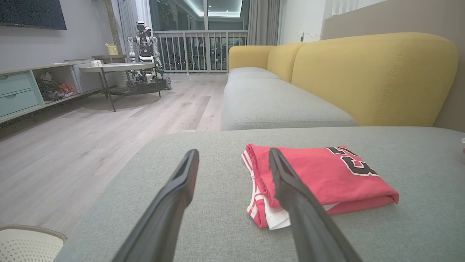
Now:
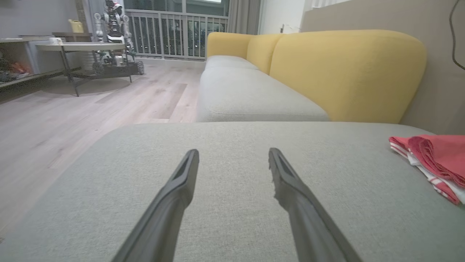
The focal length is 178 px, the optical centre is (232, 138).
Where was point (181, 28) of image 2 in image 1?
[203, 45]
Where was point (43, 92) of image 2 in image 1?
[85, 109]
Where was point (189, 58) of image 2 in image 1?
[212, 71]
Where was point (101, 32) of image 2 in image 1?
[134, 54]
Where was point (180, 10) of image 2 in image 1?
[202, 28]
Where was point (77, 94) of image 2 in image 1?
[114, 110]
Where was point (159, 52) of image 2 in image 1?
[184, 68]
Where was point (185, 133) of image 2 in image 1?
[217, 140]
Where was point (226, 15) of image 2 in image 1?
[245, 29]
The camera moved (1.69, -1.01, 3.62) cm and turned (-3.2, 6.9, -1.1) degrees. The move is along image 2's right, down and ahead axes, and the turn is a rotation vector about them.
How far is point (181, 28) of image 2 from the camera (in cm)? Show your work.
In image 1: (203, 45)
Lens distortion: small
With the camera's turn undone = (203, 45) rotated by (3.2, -6.9, 1.1) degrees = (181, 28)
Shift in x = 181 - 181 = 0 px, too small to triangulate
Depth by eye: about 357.0 cm
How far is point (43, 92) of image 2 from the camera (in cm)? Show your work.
In image 1: (85, 109)
Lens distortion: too large to triangulate
Depth by eye: about 172.7 cm
